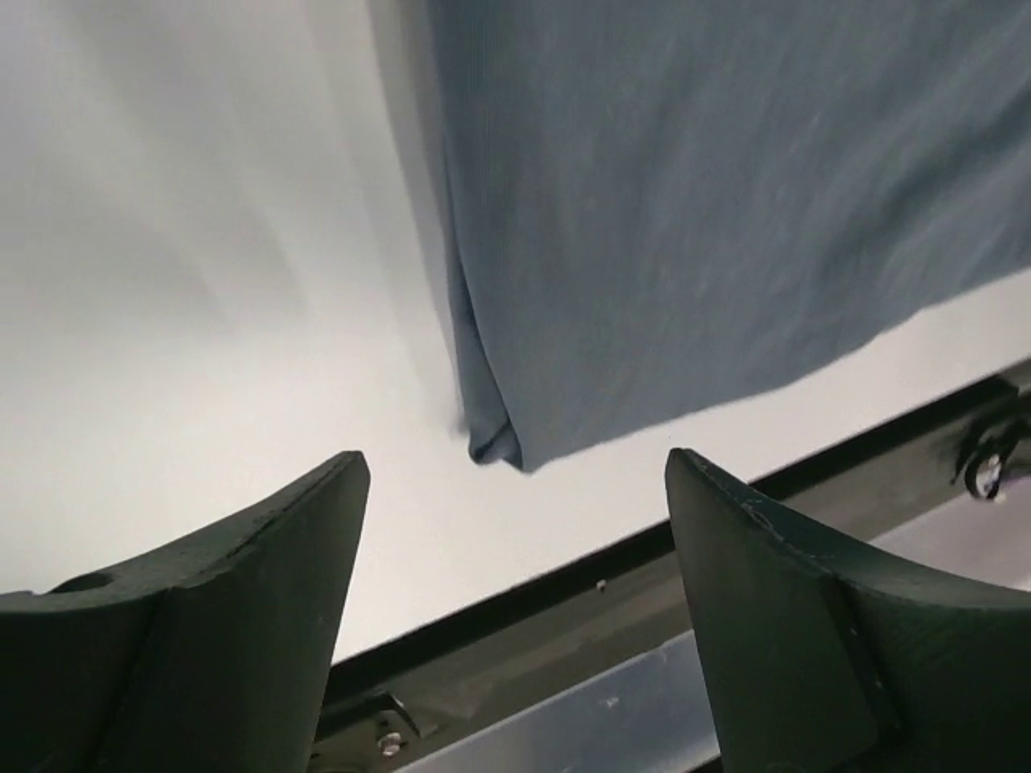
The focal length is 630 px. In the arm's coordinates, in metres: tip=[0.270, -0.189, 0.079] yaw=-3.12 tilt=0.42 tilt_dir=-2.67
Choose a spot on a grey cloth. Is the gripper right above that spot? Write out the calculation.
Grey cloth: pixel (706, 194)
Where the gripper would land: (436, 319)
Error right in the image ≈ 0.079 m
Error up in the image ≈ 0.036 m
Image right, in the arm's axes = (cos(yaw), sin(yaw)) = (cos(-3.12), sin(-3.12)) = (-1.000, -0.022)
Image up, in the arm's axes = (-sin(yaw), cos(yaw)) = (0.022, -1.000)
Move = error right * image right + error up * image up = 0.079 * (-1.000, -0.022) + 0.036 * (0.022, -1.000) = (-0.078, -0.038) m
Target = tip + move = (0.270, -0.189) + (-0.078, -0.038) = (0.192, -0.227) m
Distance to move = sqrt((-0.078)^2 + (-0.038)^2) = 0.087 m
Lined up (within 0.02 m)? 0.087 >= 0.02, so no
